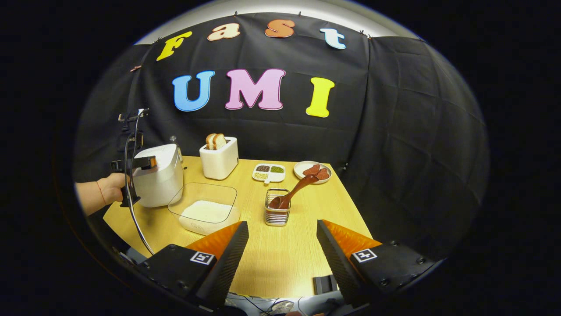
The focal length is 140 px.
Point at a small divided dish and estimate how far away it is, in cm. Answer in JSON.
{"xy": [268, 172], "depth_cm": 69.5}
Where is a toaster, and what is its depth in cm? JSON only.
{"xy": [219, 155], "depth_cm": 57.0}
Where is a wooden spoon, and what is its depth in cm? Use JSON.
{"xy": [294, 192], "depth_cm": 38.8}
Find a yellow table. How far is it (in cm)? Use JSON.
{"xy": [271, 263], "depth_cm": 28.2}
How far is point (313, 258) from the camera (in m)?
0.299
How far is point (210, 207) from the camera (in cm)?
43.8
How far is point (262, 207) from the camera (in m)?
0.494
